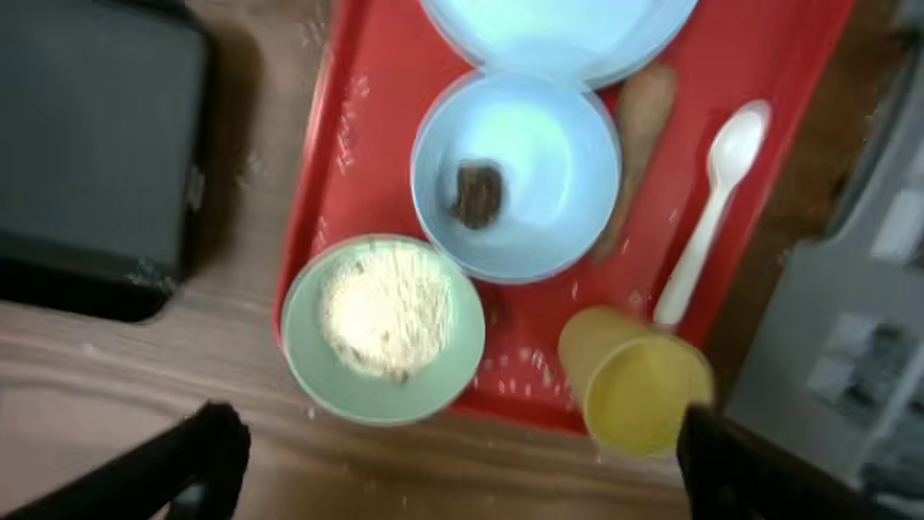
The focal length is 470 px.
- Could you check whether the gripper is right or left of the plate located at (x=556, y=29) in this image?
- left
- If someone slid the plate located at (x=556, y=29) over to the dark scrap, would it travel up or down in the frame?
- down
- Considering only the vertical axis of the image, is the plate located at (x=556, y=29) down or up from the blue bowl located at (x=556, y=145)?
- up
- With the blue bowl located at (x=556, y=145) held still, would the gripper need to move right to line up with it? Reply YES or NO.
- YES
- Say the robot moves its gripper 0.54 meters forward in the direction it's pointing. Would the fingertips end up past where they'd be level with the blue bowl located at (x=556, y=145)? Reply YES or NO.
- YES
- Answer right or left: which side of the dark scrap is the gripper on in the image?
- left
